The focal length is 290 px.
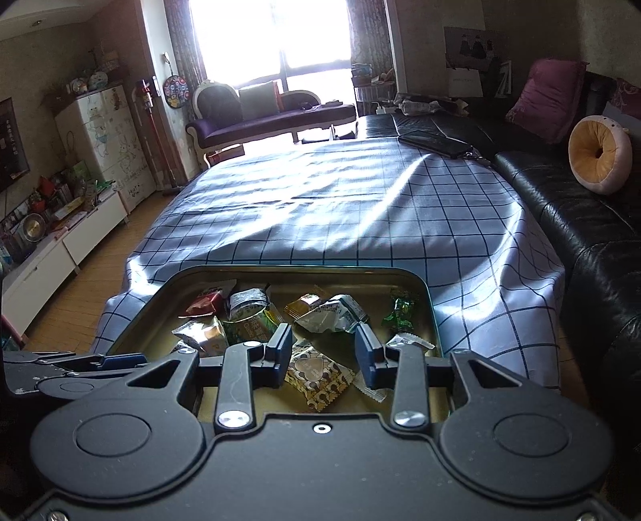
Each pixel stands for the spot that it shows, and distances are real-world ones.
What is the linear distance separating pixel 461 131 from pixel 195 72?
267.8cm

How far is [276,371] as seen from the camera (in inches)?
3.64

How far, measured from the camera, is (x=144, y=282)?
1.198 feet

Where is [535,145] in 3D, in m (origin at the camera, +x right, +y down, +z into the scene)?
(1.107, -0.607, 1.199)

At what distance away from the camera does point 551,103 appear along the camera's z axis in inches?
46.74

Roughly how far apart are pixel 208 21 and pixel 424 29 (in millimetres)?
2229

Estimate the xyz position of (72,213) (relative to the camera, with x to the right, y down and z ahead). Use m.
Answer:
(-2.018, -0.380, 1.730)

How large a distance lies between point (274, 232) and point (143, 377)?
35.2 centimetres

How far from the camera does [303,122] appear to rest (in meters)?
2.553

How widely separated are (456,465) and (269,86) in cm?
317.9

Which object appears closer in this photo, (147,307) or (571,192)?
(147,307)

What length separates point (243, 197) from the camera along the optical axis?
0.524 metres

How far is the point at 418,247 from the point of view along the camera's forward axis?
0.338 m

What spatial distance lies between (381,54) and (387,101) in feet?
1.696

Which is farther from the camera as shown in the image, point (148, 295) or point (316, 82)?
point (316, 82)

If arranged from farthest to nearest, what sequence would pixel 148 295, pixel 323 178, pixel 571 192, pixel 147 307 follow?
pixel 571 192, pixel 323 178, pixel 148 295, pixel 147 307

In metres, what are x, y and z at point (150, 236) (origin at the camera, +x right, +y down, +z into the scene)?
(-0.316, -0.043, 0.476)

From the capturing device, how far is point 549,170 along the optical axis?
0.944 metres

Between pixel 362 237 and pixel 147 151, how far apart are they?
2967 millimetres

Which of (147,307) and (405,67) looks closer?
(147,307)

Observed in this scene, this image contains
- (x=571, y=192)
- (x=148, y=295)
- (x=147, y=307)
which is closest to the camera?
(x=147, y=307)

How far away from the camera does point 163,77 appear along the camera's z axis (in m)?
2.162

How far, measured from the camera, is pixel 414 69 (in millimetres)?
1867
